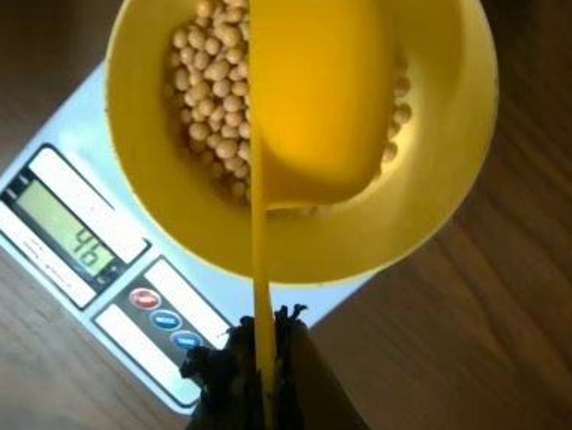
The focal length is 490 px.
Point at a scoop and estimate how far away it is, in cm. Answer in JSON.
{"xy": [321, 47], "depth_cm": 10.3}
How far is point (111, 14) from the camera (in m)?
0.225
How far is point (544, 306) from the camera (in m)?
0.239
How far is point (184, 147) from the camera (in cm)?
18.2
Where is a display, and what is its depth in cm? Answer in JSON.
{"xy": [57, 220], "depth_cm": 23.0}
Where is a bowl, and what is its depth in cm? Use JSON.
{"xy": [334, 246], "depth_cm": 17.2}
